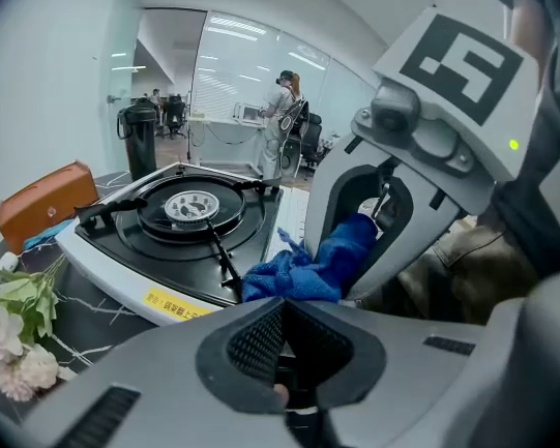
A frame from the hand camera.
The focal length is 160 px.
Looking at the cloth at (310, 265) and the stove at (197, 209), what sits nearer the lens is the cloth.
